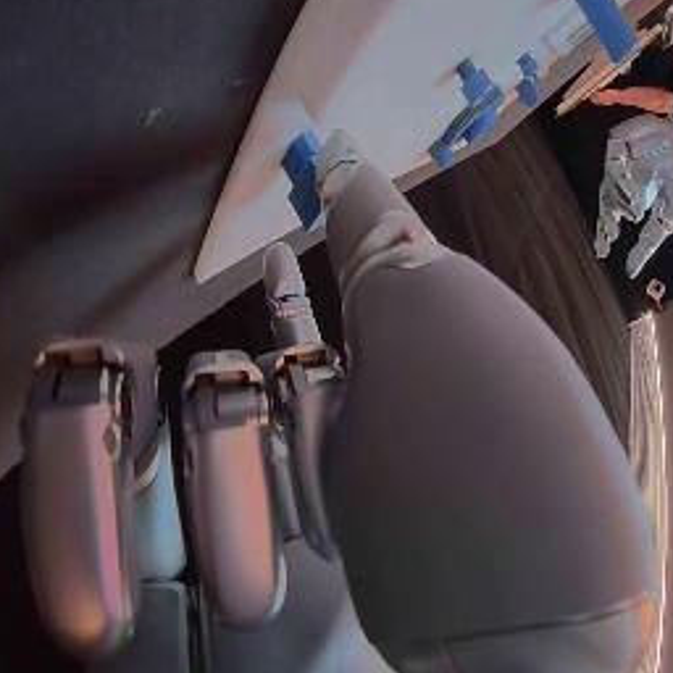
proximity winner the spot at pixel column 366, row 61 vs the spot at pixel column 640, row 366	The spot at pixel column 366, row 61.
lens-to-spot at pixel column 114, row 282 distance	13.2 cm.
shallower of the spot at pixel column 616, row 19 and the spot at pixel column 561, row 35	The spot at pixel column 616, row 19.
shallower of the spot at pixel column 130, row 119 and the spot at pixel column 103, row 269	The spot at pixel column 130, row 119.
